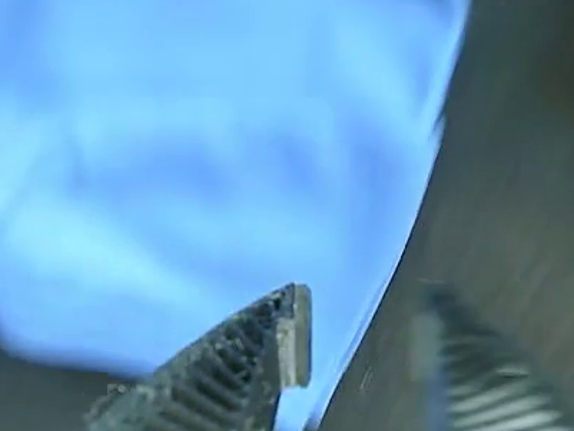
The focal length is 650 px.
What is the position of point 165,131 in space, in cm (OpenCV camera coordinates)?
(-3.8, -2.7, 20.9)

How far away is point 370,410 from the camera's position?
22.9cm

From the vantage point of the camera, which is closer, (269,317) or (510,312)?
(269,317)

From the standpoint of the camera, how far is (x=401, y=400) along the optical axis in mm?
228

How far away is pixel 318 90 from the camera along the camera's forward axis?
203 mm

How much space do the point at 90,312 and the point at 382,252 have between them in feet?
0.328

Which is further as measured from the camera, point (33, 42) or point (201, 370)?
point (33, 42)

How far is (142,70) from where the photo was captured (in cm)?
20.5

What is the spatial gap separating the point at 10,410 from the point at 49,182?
0.083 metres

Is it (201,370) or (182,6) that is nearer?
(201,370)

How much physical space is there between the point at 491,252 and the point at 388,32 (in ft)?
0.263

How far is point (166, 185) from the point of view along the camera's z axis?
0.698ft

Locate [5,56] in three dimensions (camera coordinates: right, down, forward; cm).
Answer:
(-8.6, -4.9, 20.6)

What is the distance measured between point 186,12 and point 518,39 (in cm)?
10.2

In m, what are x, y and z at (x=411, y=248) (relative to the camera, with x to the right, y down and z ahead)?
(0.041, 0.011, 0.215)

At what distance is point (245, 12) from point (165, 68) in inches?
1.19

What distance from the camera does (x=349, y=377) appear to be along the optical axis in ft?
0.742

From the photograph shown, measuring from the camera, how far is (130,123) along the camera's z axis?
20.9cm

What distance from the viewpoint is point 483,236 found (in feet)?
0.699

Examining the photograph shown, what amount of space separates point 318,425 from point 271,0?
0.144 metres

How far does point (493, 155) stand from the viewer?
20.6 centimetres
